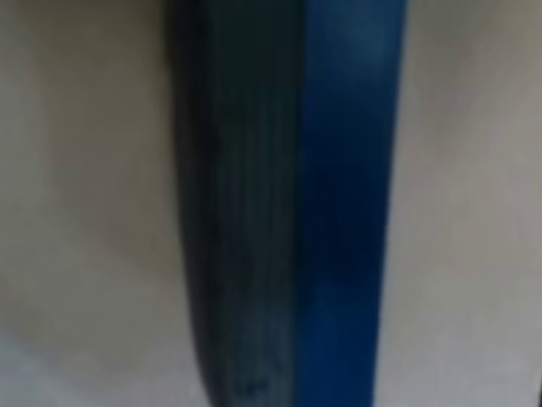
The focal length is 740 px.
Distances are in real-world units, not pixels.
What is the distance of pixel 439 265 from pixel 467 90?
4.3 centimetres

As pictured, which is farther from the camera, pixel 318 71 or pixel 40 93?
pixel 40 93

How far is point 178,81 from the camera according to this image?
0.152 metres

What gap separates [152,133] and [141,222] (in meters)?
0.021

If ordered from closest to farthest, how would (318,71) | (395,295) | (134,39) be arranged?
(318,71) < (134,39) < (395,295)

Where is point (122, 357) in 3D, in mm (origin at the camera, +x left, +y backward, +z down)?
(35, -178, 37)

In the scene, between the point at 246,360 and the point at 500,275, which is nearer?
the point at 246,360

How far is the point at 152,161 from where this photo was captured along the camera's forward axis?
0.158 meters

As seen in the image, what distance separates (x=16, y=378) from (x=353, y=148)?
0.109 metres

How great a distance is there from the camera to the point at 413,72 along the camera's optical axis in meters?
0.155

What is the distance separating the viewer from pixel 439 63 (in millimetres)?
155

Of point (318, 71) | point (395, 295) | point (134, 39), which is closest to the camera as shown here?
point (318, 71)

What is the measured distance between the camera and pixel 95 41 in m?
0.147

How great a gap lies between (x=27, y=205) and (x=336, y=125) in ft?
0.261

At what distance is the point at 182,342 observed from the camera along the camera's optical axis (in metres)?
0.178

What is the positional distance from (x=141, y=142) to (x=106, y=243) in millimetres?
25

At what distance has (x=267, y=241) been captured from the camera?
114mm

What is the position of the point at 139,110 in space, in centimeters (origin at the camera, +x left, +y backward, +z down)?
(2.7, -15.3, -1.9)

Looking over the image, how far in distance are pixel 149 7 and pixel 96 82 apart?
0.060 feet

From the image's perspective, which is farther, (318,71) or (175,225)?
(175,225)

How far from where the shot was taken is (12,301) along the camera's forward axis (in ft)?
0.552

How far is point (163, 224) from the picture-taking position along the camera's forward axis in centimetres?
16.4

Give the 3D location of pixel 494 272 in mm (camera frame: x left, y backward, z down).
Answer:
(-55, -179, 17)
